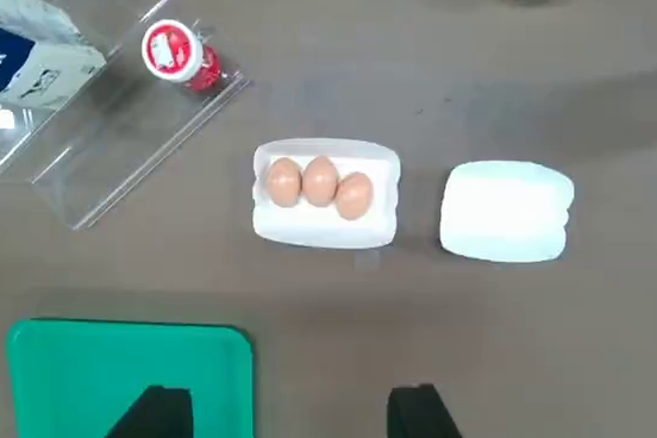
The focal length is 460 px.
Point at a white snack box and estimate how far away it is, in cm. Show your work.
Pixel: (506, 211)
Edges: (440, 207), (567, 215)
Size in pixels = sqrt((567 - 440)**2 + (215 - 207)**2) = 127 px
Actual size ~ 14.5 cm
Depth = focal length * actual size / size in pixels = 460 * 14.5 / 127 = 52.5 cm
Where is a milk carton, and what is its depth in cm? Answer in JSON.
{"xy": [5, 55], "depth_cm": 35.3}
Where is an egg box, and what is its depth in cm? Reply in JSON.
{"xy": [326, 194], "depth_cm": 54.1}
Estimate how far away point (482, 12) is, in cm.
51.8
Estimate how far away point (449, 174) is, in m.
0.558
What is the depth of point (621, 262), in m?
0.567
